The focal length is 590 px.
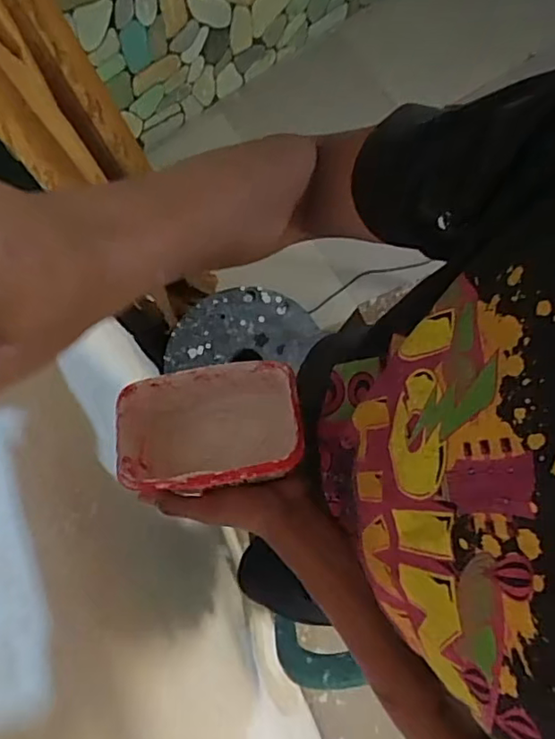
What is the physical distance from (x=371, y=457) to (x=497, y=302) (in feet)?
0.542

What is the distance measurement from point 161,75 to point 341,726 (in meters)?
2.227

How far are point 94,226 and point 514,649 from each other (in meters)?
0.260

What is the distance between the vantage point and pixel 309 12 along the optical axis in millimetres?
2237

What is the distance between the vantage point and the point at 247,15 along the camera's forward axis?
205.6 cm

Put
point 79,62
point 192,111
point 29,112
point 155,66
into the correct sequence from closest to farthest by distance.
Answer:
point 29,112 → point 79,62 → point 155,66 → point 192,111

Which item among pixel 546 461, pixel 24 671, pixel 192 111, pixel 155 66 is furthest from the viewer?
pixel 192 111

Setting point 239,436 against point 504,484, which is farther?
point 239,436

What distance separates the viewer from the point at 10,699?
323mm

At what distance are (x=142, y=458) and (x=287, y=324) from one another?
1341 mm

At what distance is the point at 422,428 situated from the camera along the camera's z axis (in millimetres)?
341

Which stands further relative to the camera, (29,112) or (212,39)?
(212,39)

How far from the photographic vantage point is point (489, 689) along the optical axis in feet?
0.938

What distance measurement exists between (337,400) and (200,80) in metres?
1.983

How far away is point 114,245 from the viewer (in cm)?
23.9

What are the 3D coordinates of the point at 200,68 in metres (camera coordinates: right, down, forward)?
(-0.272, -1.070, 2.104)

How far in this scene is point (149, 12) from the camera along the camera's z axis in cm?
175.4

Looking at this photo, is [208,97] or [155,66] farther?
[208,97]

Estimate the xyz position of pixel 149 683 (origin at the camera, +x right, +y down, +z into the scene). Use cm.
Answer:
(-12.2, 30.0, 56.6)

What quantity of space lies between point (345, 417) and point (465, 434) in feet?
0.672

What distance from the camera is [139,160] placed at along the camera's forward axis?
132.8 cm

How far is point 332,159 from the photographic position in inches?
16.25

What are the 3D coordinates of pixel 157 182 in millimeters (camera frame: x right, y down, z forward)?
(-59, -91, 289)
